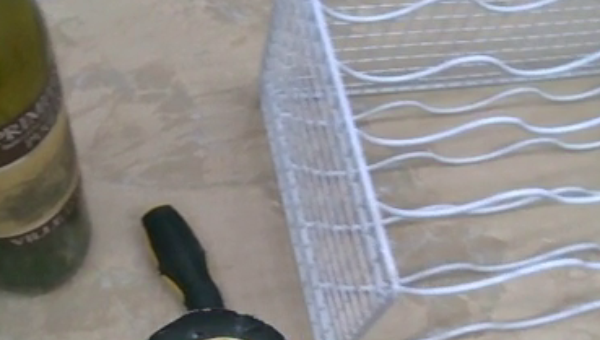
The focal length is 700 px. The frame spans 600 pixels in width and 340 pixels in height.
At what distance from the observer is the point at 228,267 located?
0.431m

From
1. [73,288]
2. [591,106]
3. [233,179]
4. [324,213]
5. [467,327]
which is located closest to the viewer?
[324,213]

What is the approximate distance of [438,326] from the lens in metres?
0.434

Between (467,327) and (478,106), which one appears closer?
(467,327)

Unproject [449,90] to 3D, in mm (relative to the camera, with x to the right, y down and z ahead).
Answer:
(108, -56, 531)

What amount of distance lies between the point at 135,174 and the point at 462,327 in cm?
23.0

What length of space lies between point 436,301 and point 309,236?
0.335 feet

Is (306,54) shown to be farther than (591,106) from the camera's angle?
No

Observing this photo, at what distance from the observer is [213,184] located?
459 millimetres

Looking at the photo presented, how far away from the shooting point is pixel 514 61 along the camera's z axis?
53.2 centimetres

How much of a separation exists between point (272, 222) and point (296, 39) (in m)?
0.127

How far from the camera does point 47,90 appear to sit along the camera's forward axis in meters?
0.279

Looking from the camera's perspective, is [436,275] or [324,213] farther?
[436,275]

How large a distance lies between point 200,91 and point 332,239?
18.6 centimetres

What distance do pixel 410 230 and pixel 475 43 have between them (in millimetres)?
142

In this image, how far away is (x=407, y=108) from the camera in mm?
515

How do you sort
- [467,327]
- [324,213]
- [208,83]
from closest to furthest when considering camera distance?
[324,213] → [467,327] → [208,83]

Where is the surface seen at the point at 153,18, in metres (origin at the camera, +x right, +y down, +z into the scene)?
(-0.107, -0.108, 0.522)

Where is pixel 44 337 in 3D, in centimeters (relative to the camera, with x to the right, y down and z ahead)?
(-14.8, 9.6, 39.0)

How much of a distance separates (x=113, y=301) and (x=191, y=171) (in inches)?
4.02

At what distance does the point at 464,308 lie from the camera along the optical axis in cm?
44.3

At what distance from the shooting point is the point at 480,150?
50.7 cm

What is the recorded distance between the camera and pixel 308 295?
1.379 ft
